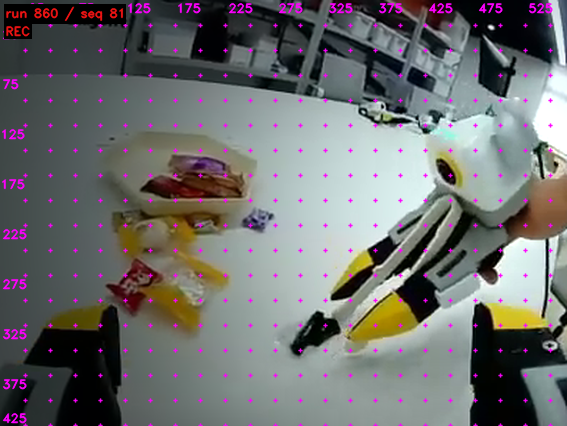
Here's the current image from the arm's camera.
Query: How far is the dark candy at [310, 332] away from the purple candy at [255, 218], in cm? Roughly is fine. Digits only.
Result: 16
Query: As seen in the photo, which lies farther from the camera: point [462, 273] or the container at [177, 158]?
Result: container at [177, 158]
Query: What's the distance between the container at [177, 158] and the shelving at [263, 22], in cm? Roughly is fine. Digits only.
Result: 279
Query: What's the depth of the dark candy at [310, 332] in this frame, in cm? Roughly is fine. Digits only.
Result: 23
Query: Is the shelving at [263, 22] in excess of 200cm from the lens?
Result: Yes.
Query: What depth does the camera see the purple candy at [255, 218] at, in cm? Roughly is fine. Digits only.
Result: 35
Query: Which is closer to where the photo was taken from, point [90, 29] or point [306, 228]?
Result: point [306, 228]
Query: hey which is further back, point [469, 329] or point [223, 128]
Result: point [223, 128]
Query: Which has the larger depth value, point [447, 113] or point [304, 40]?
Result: point [304, 40]
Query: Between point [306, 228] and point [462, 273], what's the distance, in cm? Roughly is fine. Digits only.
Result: 23
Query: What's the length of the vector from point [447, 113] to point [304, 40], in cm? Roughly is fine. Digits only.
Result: 209
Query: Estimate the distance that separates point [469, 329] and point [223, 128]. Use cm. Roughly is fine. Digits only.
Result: 59
